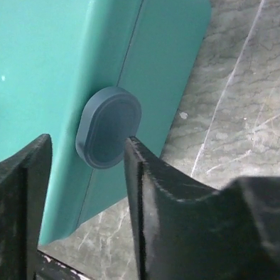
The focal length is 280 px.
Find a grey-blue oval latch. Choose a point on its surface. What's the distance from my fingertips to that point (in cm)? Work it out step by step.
Where the fingertips would meet: pixel (92, 139), depth: about 14.9 cm
Grey-blue oval latch: pixel (108, 127), depth: about 15.6 cm
Ahead = object depth - fingertip depth = 15.6 - 14.9 = 0.7 cm
Right of the fingertips: about 0.9 cm
Down from the fingertips: about -0.6 cm
Total distance = sqrt(ahead^2 + right^2 + down^2) = sqrt(0.7^2 + 0.9^2 + (-0.6)^2) = 1.3 cm
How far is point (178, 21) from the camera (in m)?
0.199
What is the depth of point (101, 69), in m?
0.155
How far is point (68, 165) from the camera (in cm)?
16.5
